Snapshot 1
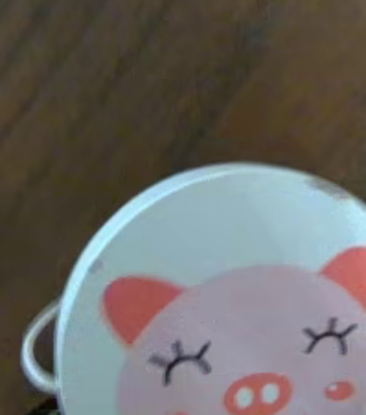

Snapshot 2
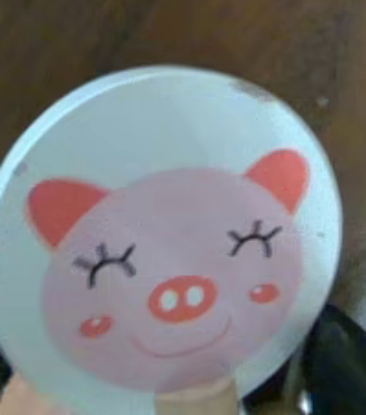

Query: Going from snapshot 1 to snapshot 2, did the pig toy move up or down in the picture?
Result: up
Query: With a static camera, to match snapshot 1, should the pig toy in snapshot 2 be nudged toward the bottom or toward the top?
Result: toward the bottom
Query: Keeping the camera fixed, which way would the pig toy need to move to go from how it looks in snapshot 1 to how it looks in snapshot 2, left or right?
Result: left
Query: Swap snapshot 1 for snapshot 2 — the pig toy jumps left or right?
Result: left
